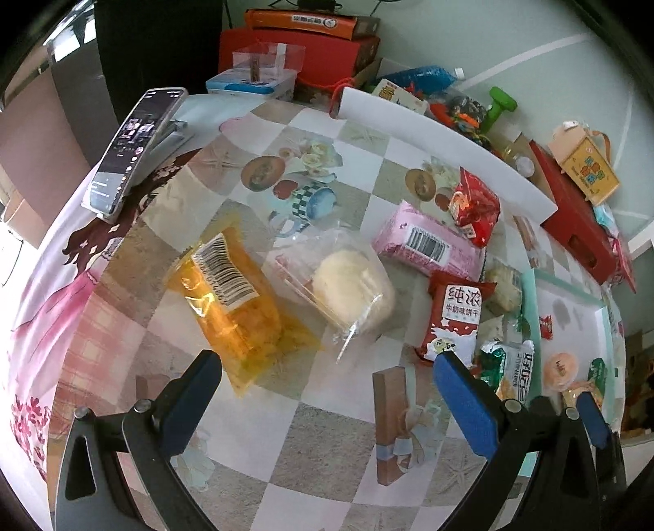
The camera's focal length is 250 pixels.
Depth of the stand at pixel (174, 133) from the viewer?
233 mm.
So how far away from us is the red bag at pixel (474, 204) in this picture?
194 mm.
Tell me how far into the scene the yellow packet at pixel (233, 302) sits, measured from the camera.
129 mm.
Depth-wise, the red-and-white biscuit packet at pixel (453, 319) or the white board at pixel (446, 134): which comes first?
The red-and-white biscuit packet.
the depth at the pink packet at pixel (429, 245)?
186 mm.
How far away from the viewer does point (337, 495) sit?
130 mm.
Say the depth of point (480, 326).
187 mm.
